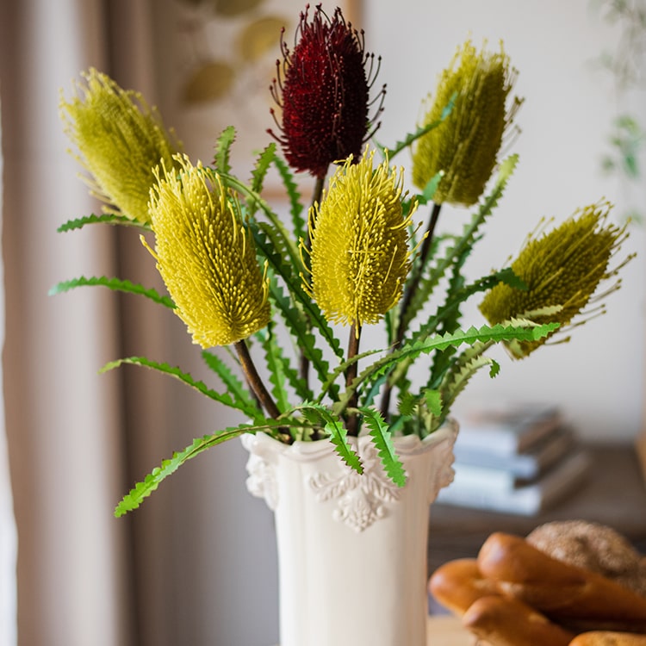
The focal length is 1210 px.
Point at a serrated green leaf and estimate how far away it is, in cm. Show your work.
Position in the image: (442, 344)
Edges: (338, 398), (557, 324)
Span in the image = √((557 - 338)² + (398 - 324)²) = 231 px
True span ≈ 15.1 cm
Depth = focal length · true span / span in the image = 1210 · 15.1 / 231 = 79.1 cm
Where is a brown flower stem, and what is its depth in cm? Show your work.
Position in the image: (409, 297)
Edges: (383, 416), (435, 202)
Span in the image = √((435 - 383)² + (416 - 202)²) = 220 px
True span ≈ 16.7 cm
Depth = focal length · true span / span in the image = 1210 · 16.7 / 220 = 91.8 cm
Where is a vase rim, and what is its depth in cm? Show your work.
Position in the image: (355, 442)
Edges: (245, 447), (455, 438)
Span in the image = √((455 - 245)² + (447 - 438)²) = 210 px
True span ≈ 15.2 cm
Depth = focal length · true span / span in the image = 1210 · 15.2 / 210 = 87.6 cm
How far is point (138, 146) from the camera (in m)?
0.846
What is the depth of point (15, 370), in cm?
137.2
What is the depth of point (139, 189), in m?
0.853
